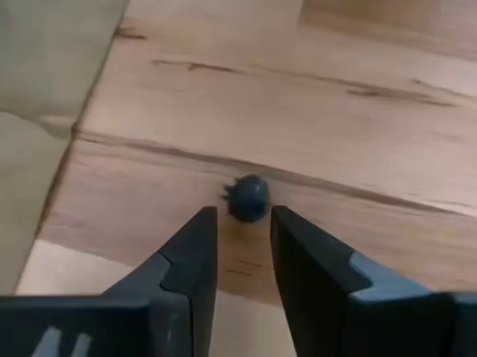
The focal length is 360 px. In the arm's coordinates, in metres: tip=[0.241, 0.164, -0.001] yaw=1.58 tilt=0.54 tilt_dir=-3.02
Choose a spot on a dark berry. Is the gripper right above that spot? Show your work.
Dark berry: at (249, 194)
Spot straight below the gripper: (249, 220)
Gap right in the image ≈ 0.000 m
Gap up in the image ≈ 0.008 m
Image right, in the arm's axes = (cos(yaw), sin(yaw)) = (cos(1.58), sin(1.58)) = (-0.009, 1.000)
Image up, in the arm's axes = (-sin(yaw), cos(yaw)) = (-1.000, -0.009)
Move = gap right × image right + gap up × image up = 0.000 × (-0.009, 1.000) + 0.008 × (-1.000, -0.009) = (-0.008, 0.000) m
Goal = tip + move = (0.241, 0.164) + (-0.008, 0.000) = (0.233, 0.164) m
Length of the move = √((-0.008)² + 0.000²) = 0.008 m
Lined up (within 0.02 m)? 0.008 < 0.02, so yes
